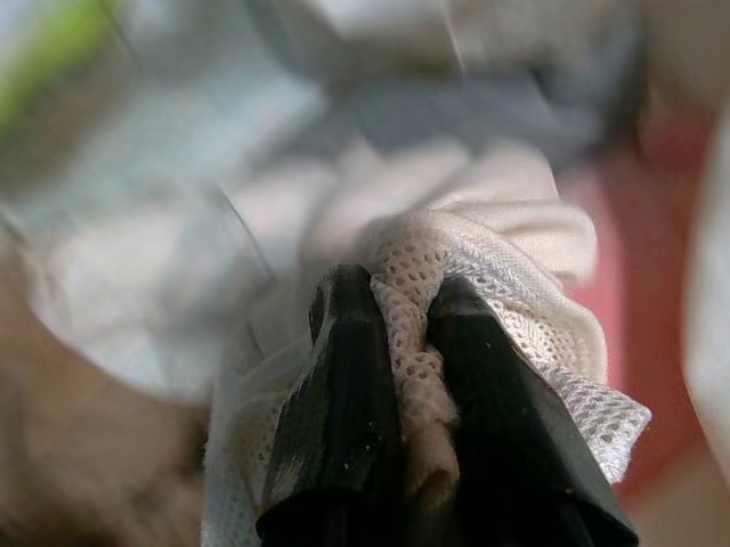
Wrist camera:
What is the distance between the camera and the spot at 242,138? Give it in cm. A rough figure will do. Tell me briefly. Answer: Roughly 24 cm.
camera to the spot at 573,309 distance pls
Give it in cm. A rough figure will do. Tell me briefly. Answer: Looks like 11 cm.
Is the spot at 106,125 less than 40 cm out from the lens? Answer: Yes.
